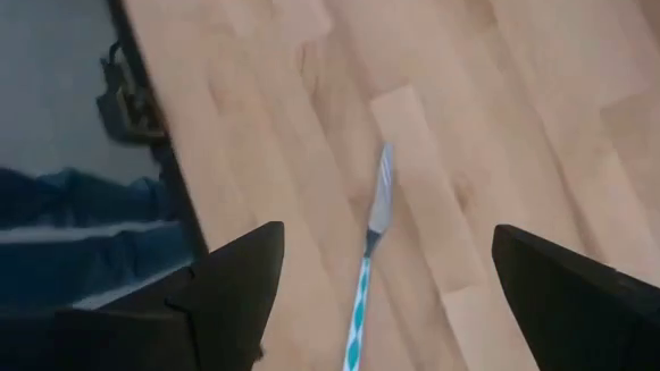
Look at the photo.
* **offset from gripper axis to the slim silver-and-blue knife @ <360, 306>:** left by 0.4 in, then down by 6.8 in
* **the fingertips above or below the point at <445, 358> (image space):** above
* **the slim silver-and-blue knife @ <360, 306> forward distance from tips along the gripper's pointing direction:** 6.8 in
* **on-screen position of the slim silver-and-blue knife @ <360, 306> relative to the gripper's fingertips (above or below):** below
